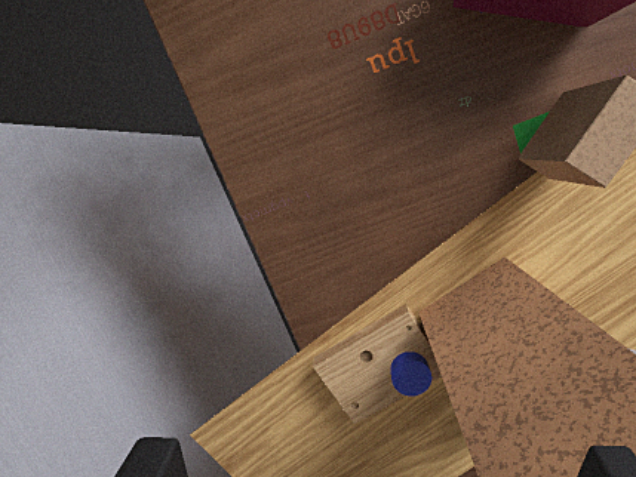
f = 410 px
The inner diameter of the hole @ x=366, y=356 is 13 mm.
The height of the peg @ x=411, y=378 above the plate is 17 mm.
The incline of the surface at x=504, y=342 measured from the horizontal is 90°.
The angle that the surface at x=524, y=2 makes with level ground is 90°.
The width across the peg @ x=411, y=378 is 37 mm.
